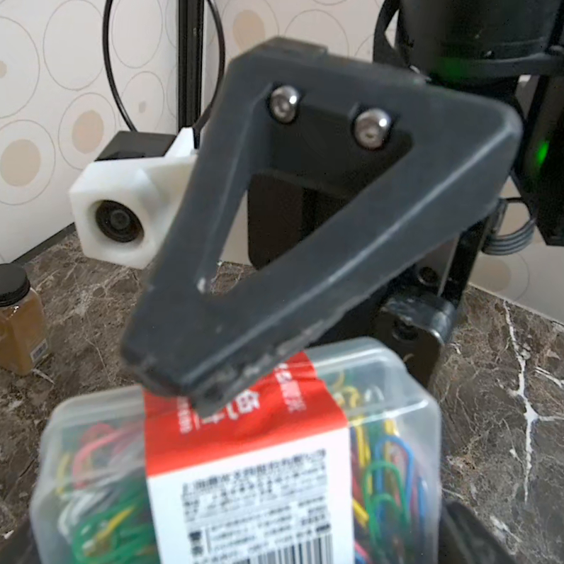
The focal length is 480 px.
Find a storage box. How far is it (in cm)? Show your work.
Location: (93, 507)
Edges: (42, 563), (438, 481)
Apparent span = √((438 − 42)² + (563 − 481)²) = 404 px
True span ≈ 6.6 cm
Depth = focal length × true span / apparent span = 480 × 6.6 / 404 = 7.8 cm
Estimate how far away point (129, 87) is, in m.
0.719
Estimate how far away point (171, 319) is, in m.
0.079
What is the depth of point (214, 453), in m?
0.072
